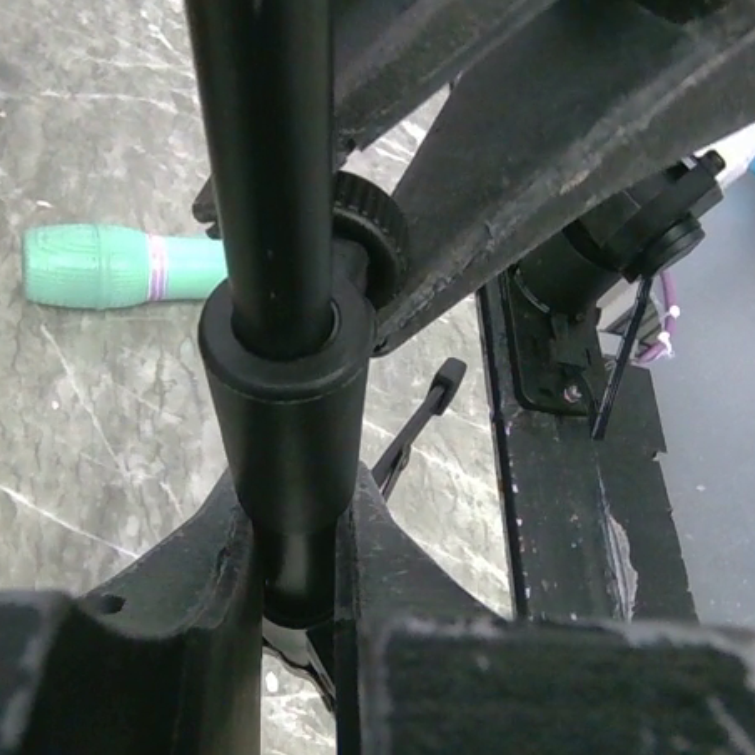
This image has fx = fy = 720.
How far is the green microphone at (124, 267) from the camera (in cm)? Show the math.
Actual size ≈ 4.0 cm
Opposite edges: (124, 228), (124, 306)
Apparent size = 306 - 228 = 78 px
Distance from the camera = focal length · actual size / apparent size = 720 · 4.0 / 78 = 36.9 cm
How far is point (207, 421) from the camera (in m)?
0.386
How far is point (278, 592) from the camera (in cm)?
11.8
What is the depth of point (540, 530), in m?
0.422
